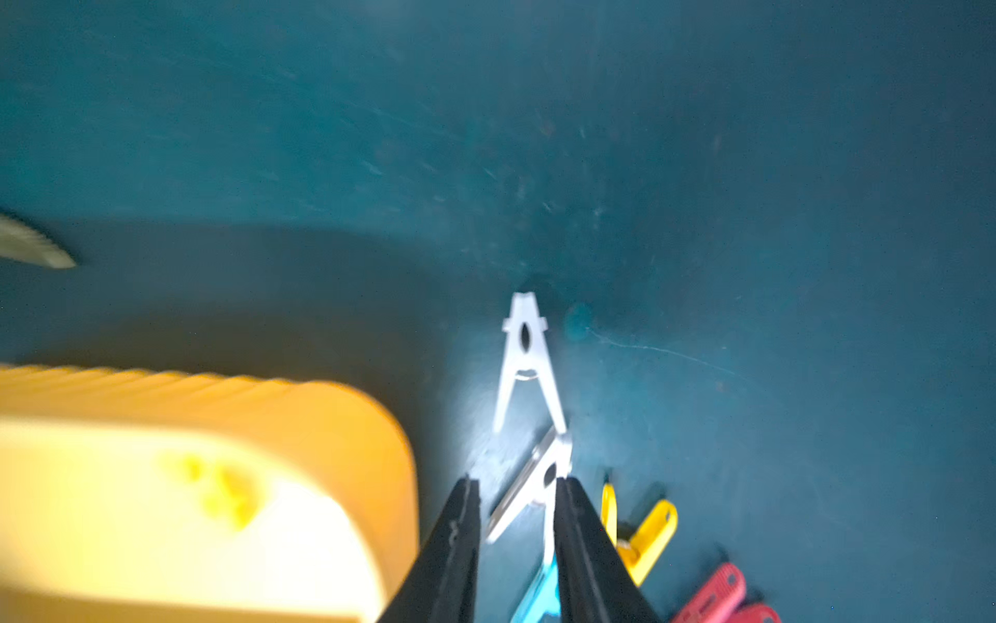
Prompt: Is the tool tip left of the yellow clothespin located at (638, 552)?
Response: yes

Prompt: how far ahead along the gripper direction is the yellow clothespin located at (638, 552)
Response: 1.2 inches

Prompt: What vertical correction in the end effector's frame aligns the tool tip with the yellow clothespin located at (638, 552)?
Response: down: 2.8 inches

